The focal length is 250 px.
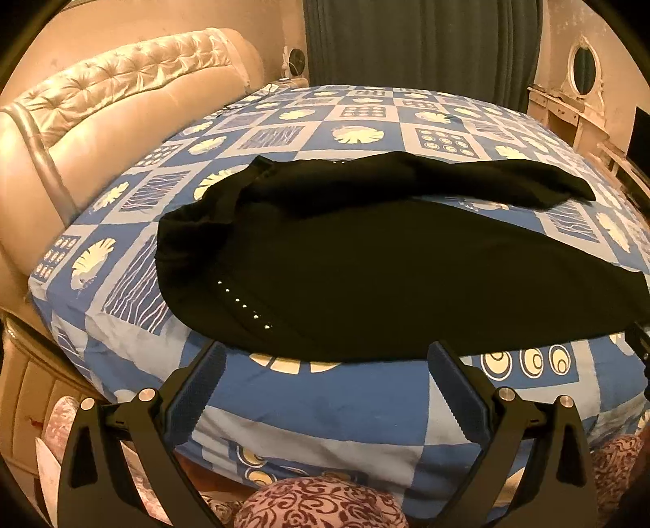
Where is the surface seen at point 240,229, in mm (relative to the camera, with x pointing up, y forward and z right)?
(51, 286, -103)

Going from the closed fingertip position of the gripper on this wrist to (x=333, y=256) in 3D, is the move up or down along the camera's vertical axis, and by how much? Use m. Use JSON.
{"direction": "up", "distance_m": 0.051}

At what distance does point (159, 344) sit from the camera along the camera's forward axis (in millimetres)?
212

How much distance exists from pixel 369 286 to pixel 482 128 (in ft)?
2.628

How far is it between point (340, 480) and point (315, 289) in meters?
0.182

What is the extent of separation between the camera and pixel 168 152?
25.86 inches

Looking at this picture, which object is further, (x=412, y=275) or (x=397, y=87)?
(x=397, y=87)

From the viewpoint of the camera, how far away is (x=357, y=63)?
2.032 metres

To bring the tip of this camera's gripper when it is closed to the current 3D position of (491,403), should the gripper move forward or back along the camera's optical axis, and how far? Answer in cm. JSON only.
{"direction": "back", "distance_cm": 7.0}

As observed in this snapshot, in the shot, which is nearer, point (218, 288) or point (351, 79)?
point (218, 288)

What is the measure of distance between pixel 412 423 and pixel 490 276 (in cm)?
17.6

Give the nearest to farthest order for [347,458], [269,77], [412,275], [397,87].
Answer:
1. [347,458]
2. [412,275]
3. [269,77]
4. [397,87]

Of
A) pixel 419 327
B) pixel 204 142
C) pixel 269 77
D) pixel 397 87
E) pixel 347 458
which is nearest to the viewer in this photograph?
pixel 347 458

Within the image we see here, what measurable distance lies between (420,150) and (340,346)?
1.517 feet

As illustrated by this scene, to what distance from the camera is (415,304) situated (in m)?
0.219

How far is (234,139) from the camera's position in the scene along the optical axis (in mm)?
627

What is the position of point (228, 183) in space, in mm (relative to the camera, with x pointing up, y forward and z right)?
(129, 330, -142)

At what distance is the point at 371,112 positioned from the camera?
696 mm

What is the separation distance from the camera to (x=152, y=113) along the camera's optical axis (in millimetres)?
657

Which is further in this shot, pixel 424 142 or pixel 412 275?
pixel 424 142

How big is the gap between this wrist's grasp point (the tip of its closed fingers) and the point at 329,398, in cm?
7.8

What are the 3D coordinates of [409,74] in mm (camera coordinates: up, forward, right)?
(2197, 2008, 936)

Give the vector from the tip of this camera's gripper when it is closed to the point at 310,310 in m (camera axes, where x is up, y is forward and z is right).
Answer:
(0.000, 0.091, -0.013)

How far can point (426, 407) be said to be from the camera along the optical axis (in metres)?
0.160

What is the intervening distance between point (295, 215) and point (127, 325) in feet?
0.859

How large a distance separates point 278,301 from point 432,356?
156 millimetres

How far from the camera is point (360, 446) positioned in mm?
150
